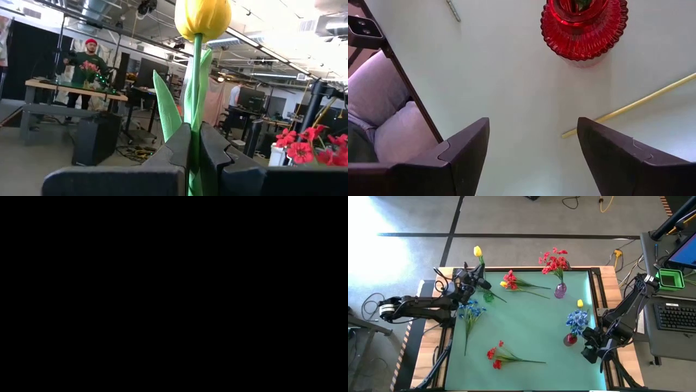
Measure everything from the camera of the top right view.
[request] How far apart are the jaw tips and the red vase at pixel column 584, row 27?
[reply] ~63 millimeters
